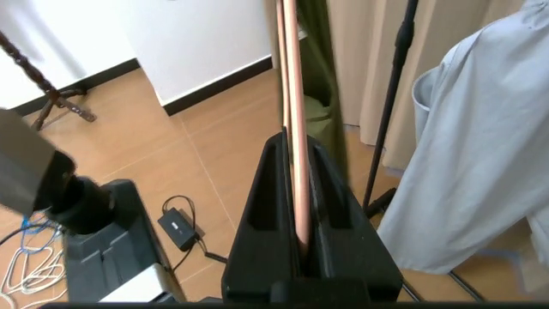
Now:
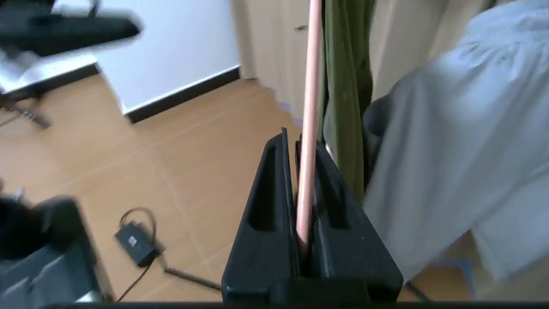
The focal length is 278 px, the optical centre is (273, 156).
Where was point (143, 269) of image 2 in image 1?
[185, 253]
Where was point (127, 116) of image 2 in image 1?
[164, 108]
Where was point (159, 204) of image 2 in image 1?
[197, 192]
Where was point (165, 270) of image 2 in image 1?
[206, 254]
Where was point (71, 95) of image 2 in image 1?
[113, 90]
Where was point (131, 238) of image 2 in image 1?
[173, 224]
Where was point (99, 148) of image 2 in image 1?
[140, 140]
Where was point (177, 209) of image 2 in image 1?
[215, 197]
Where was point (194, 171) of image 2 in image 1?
[229, 160]
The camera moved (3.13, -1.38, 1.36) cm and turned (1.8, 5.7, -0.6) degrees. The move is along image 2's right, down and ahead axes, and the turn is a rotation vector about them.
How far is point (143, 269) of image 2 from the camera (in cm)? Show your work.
Same point in image 1: (185, 253)
Lens distortion: small
Without the rotation = (185, 253) rotated by (-1.8, -5.7, 0.6) degrees = (151, 266)
Parallax in x = 151 − 143 = 8 px, too small to triangulate
Depth by eye ≈ 115.6 cm
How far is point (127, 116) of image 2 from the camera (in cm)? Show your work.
Same point in image 1: (164, 108)
Lens distortion: small
Without the rotation = (164, 108) rotated by (-1.8, -5.7, 0.6) degrees = (132, 114)
Parallax in x = 132 − 127 = 5 px, too small to triangulate
Depth by eye ≈ 174.4 cm
